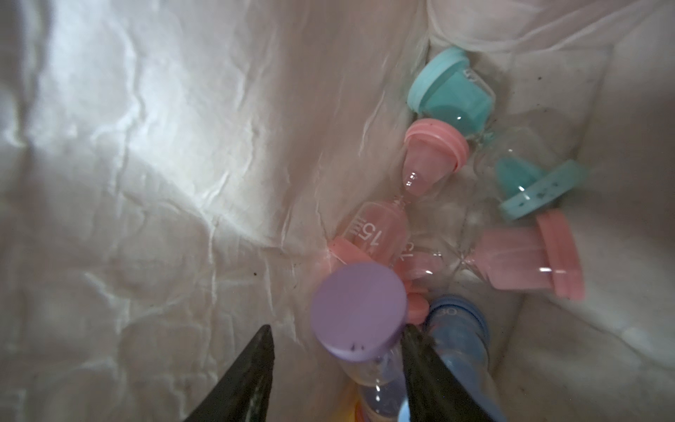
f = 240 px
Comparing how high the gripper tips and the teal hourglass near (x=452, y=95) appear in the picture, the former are lower.
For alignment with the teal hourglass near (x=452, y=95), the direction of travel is right.
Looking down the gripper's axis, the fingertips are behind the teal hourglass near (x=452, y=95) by 0.105 m.
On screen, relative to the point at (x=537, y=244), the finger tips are lower.
